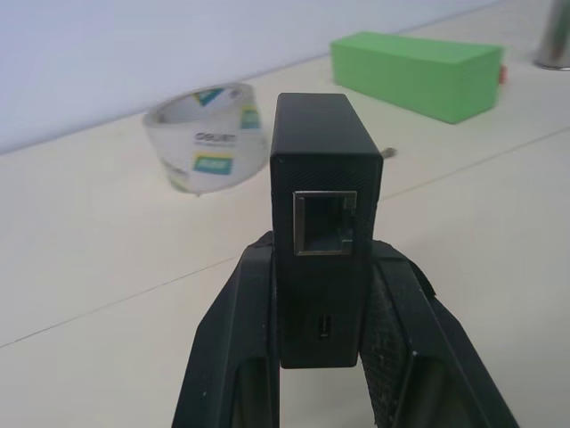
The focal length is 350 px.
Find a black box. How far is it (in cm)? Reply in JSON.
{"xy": [325, 156], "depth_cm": 6.5}
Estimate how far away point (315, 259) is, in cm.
7.3
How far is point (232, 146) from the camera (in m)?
0.280
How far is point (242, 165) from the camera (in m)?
0.292
